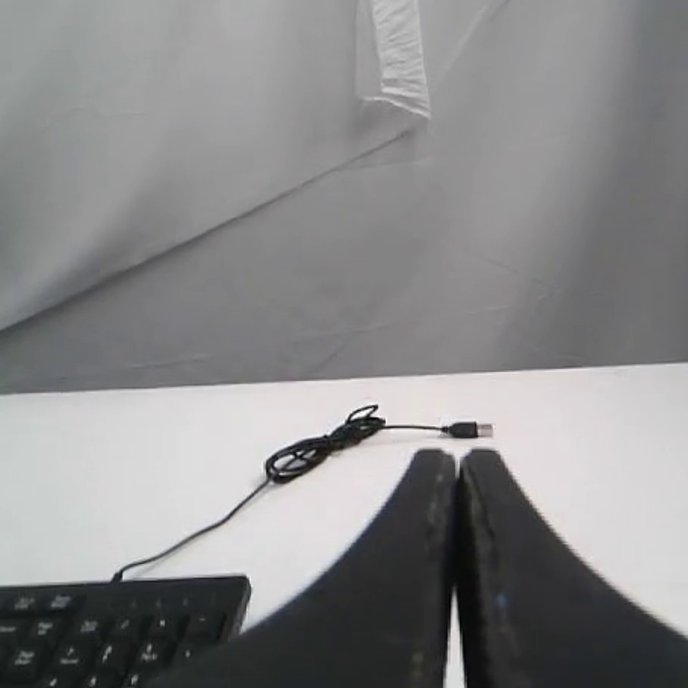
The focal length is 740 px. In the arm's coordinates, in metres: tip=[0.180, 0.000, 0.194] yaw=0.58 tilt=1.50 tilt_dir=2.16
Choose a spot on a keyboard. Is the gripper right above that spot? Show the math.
Keyboard: pixel (56, 653)
Spot straight below the gripper: below the picture
Gap right in the picture ≈ -0.195 m
Gap up in the picture ≈ 0.167 m
Picture right, in the arm's axes = (cos(yaw), sin(yaw)) = (cos(0.58), sin(0.58)) = (0.836, 0.548)
Picture up, in the arm's axes = (-sin(yaw), cos(yaw)) = (-0.548, 0.836)
Move = gap right × picture right + gap up × picture up = -0.195 × (0.836, 0.548) + 0.167 × (-0.548, 0.836) = (-0.255, 0.033) m
Goal = tip + move = (0.180, 0.000) + (-0.255, 0.033) = (-0.075, 0.033) m
Length of the move = √((-0.255)² + 0.033²) = 0.257 m
Lined up (within 0.02 m)? 0.257 ≥ 0.02, so no
